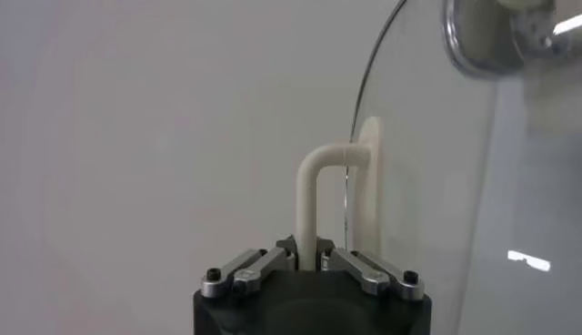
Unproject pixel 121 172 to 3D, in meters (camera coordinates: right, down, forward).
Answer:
(-0.304, 0.007, 0.529)

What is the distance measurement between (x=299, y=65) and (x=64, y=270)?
1.831ft

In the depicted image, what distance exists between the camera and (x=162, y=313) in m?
0.537

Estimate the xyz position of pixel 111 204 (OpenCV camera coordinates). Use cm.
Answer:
(-32.3, 6.3, 52.9)

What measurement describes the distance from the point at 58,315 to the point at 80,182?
24.0 centimetres

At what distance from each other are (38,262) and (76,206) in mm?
121

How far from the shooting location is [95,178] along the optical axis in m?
0.527

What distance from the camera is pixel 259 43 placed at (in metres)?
0.534

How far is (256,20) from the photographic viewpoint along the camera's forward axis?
1.746 ft

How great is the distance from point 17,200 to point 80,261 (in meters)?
0.153

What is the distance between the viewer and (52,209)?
0.525m

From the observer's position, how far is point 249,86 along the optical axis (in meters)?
0.537

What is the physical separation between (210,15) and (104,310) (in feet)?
1.838

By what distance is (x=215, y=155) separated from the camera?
537 mm

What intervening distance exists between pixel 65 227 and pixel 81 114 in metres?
0.202

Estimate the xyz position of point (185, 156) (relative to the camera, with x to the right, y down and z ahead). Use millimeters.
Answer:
(-192, -23, 534)

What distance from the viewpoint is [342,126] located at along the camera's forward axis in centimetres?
54.8

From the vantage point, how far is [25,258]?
0.525m
